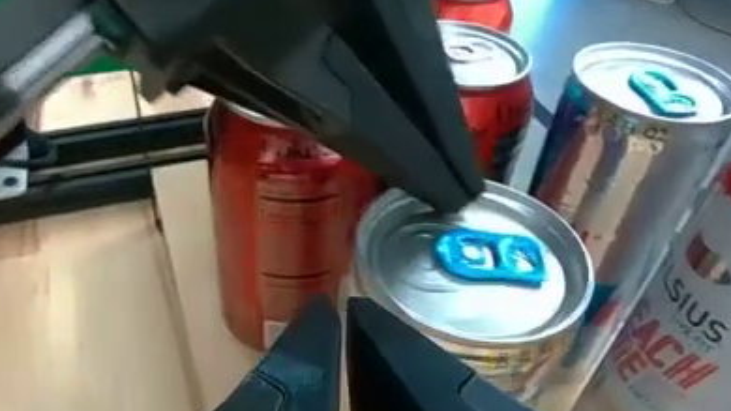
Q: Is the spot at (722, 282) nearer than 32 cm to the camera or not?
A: yes
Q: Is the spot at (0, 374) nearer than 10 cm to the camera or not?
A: no
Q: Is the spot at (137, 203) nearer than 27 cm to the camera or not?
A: no
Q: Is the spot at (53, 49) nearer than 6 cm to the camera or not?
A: no
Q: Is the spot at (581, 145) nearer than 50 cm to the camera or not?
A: yes
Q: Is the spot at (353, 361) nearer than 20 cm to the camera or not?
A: yes
